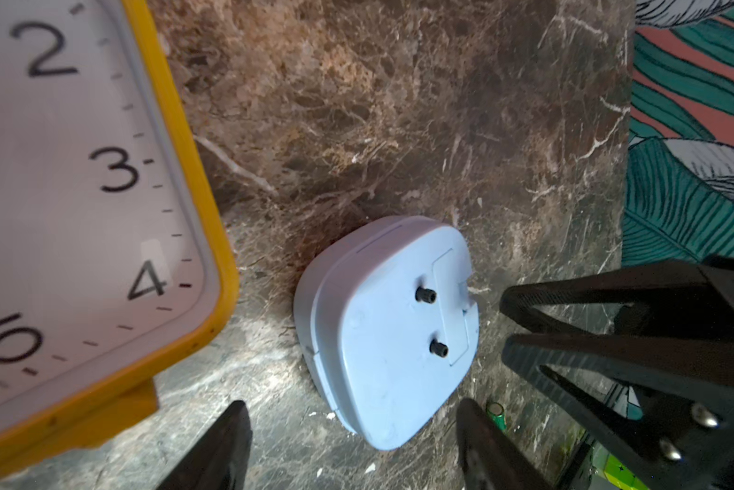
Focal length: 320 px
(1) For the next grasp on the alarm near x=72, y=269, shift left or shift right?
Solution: left
